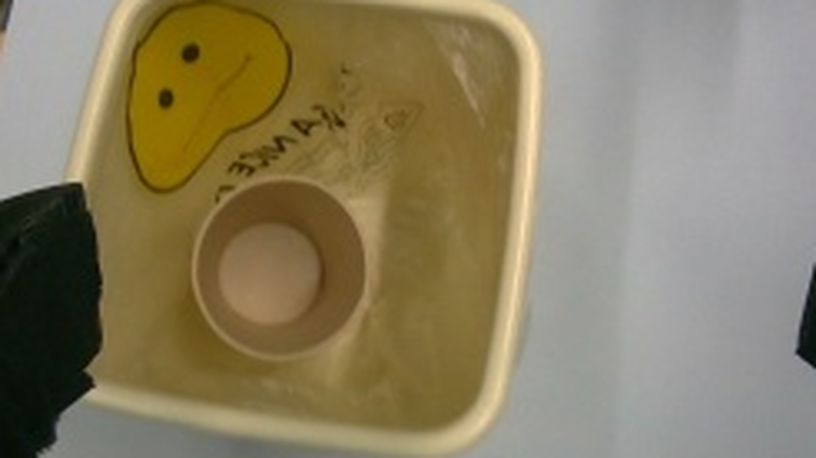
Q1. Sweeping a ruler's edge bottom-to-top across the picture, which object does it meet first, the paper cup at (280, 273) or the yellow smiley at (207, 91)?
A1. The paper cup

Q2. Measuring distance in pixels from the image's bottom edge, which of the paper cup at (280, 273) or the yellow smiley at (207, 91) is farther?
A2. The yellow smiley

Q3. Which border of the frame, left or right, lies furthest from the paper cup at (280, 273)?
A3. Right

Q4. Which direction, right or left, would a camera pan that heads toward the yellow smiley at (207, 91)?
A4. Left

